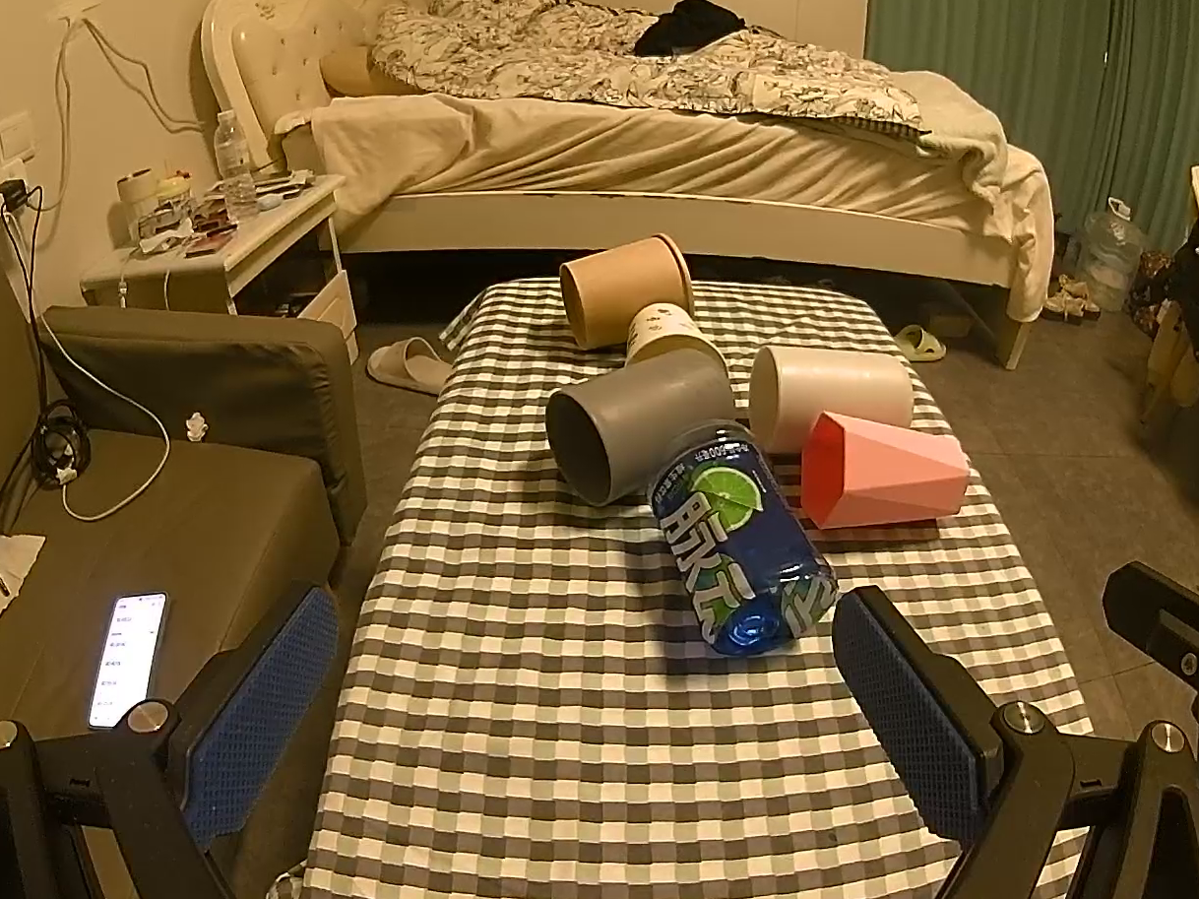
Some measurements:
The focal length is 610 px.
Q: If the goal is to get the lit phone at pixel (128, 658) farther from the photo's vertical midline, should I tap its left or right side?
A: Right
Q: If you stood behind the lens, would the nightstand at pixel (231, 246) be on your right compared to the pink faceted cup at pixel (880, 470)?
A: No
Q: If the blue printed cup at pixel (737, 545) were moved halfway toward the nightstand at pixel (231, 246), would it then be left of the nightstand at pixel (231, 246) in the camera's view?
A: No
Q: Project the centers of the pink faceted cup at pixel (880, 470) and the grey cup at pixel (630, 420) onto the image's horizontal axis. Which end of the resulting interval, left or right, comes from the pink faceted cup at pixel (880, 470)?
A: Right
Q: Is the lit phone at pixel (128, 658) farther from the right or left edge of the photo?
A: Right
